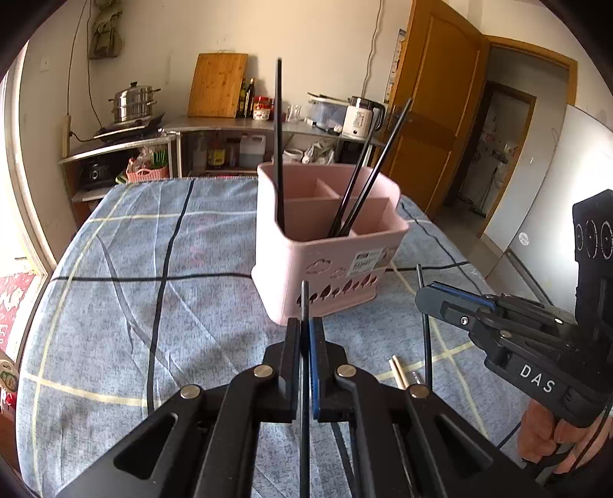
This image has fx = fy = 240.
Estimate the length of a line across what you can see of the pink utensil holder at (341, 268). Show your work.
Actual size ≈ 17.0 cm
Edge pixels: (328, 313), (331, 164)
Apparent size = √((331 - 328)² + (313 - 164)²) = 149 px
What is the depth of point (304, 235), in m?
0.229
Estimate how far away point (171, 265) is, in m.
0.273
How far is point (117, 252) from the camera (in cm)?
26.7
